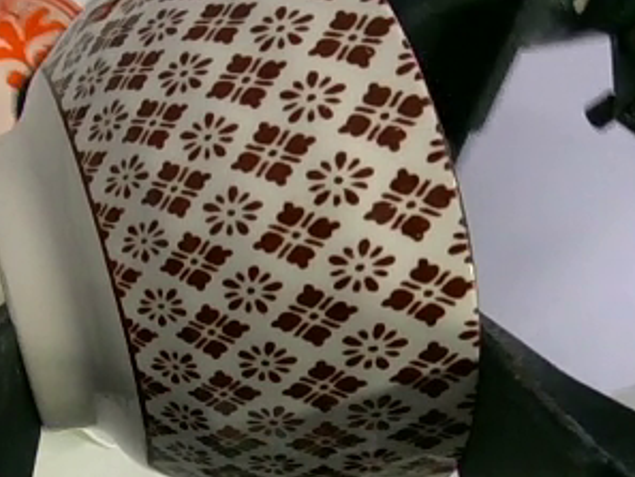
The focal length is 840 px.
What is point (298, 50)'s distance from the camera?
111 mm

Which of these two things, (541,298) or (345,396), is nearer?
(345,396)

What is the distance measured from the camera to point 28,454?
134 millimetres

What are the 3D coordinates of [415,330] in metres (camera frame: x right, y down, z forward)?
(0.013, 0.012, 0.114)

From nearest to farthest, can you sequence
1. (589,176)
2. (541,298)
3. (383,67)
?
(383,67) < (589,176) < (541,298)

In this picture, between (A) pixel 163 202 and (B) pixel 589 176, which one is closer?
(A) pixel 163 202

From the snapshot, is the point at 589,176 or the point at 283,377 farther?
the point at 589,176

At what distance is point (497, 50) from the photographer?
0.599 ft

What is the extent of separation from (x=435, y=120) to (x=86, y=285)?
0.055m

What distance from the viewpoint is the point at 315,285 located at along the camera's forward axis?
0.367 feet

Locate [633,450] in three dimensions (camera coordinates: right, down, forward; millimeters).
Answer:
(32, 21, 86)

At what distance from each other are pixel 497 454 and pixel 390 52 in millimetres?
57

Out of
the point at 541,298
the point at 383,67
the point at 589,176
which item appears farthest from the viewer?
the point at 541,298

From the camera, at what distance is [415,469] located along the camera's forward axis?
13.3cm

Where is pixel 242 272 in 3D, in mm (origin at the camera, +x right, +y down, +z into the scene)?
(-10, 5, 113)

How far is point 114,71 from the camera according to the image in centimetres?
12.1

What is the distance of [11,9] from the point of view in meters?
0.402

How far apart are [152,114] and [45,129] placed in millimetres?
20

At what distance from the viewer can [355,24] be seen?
4.35 inches

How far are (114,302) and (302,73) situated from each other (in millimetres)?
41

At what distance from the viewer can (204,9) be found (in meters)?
0.119

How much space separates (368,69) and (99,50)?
4.3 cm
